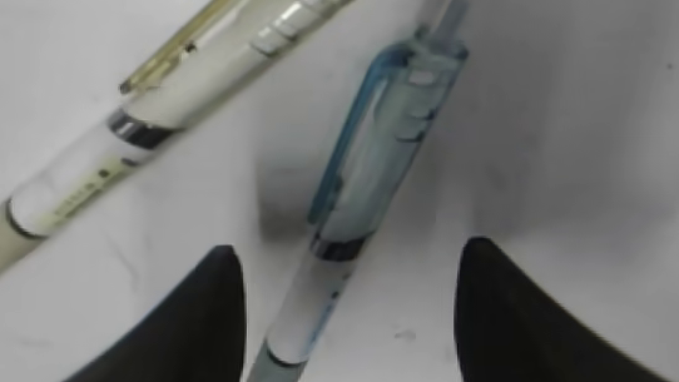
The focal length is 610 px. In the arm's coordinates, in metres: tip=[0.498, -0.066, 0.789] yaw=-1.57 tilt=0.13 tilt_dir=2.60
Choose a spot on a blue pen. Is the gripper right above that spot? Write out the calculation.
Blue pen: at (368, 184)
Going straight down, the gripper lands at: (354, 260)
Offset right in the image: about 0.003 m
Offset up in the image: about 0.017 m
Image right, in the arm's axes = (cos(yaw), sin(yaw)) = (cos(-1.57), sin(-1.57)) = (0.001, -1.000)
Image up, in the arm's axes = (-sin(yaw), cos(yaw)) = (1.000, 0.001)
Move = offset right * image right + offset up * image up = 0.003 * (0.001, -1.000) + 0.017 * (1.000, 0.001) = (0.017, -0.003) m
New position = tip + move = (0.498, -0.066) + (0.017, -0.003) = (0.515, -0.069) m
Length of the move = sqrt(0.017^2 + (-0.003)^2) = 0.017 m
Lined up (within 0.02 m)? 0.017 < 0.02, so yes
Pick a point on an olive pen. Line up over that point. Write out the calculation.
Olive pen: at (194, 70)
Going straight down, the gripper lands at: (354, 260)
Offset right in the image: about -0.029 m
Offset up in the image: about 0.040 m
Image right, in the arm's axes = (cos(yaw), sin(yaw)) = (cos(-1.57), sin(-1.57)) = (0.001, -1.000)
Image up, in the arm's axes = (-sin(yaw), cos(yaw)) = (1.000, 0.001)
Move = offset right * image right + offset up * image up = -0.029 * (0.001, -1.000) + 0.040 * (1.000, 0.001) = (0.040, 0.029) m
New position = tip + move = (0.498, -0.066) + (0.040, 0.029) = (0.538, -0.037) m
Length of the move = sqrt(0.040^2 + 0.029^2) = 0.049 m
Lined up before the move (within 0.02 m)? 0.049 >= 0.02, so no
